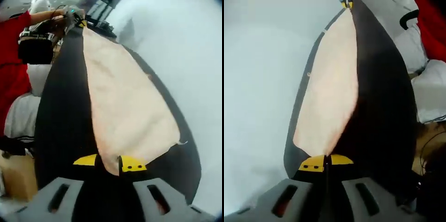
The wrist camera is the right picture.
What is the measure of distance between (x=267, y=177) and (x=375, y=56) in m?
0.850

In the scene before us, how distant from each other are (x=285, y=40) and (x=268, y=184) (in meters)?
1.284

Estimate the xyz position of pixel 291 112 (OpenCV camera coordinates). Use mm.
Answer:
(-316, 12, 669)

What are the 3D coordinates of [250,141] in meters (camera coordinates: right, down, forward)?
(-0.553, 0.204, 0.446)

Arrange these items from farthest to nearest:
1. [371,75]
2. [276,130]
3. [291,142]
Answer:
[276,130] > [291,142] > [371,75]

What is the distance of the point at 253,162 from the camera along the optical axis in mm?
424

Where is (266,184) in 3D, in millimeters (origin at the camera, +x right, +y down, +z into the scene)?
(-484, 546, 428)

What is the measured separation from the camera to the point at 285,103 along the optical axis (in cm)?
64.6

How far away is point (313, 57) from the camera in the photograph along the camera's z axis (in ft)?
2.041

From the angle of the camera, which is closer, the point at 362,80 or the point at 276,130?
the point at 362,80

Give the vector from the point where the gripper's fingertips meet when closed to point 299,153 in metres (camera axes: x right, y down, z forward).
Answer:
(-0.115, 0.106, 0.200)

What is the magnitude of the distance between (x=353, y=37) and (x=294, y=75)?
0.642 m

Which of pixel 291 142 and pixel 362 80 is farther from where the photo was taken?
pixel 291 142

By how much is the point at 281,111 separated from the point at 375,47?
2.208ft

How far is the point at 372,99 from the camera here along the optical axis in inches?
5.33

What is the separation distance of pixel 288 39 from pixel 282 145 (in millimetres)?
983

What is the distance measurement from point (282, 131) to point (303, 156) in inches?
16.39

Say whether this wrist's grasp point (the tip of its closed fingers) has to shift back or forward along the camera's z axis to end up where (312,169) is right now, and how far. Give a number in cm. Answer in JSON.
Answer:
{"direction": "back", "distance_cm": 4.6}

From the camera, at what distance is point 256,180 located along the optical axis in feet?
1.277

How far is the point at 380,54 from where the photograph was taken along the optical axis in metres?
0.135

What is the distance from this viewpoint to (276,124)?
583mm

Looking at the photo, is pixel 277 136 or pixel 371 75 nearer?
pixel 371 75

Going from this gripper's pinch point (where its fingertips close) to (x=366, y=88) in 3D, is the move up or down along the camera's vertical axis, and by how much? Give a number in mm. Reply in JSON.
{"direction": "up", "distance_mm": 87}

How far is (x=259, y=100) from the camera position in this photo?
1.725ft

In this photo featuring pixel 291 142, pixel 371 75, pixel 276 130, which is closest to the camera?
pixel 371 75

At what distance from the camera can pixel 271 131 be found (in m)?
0.552

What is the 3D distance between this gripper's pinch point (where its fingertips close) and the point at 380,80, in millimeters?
128
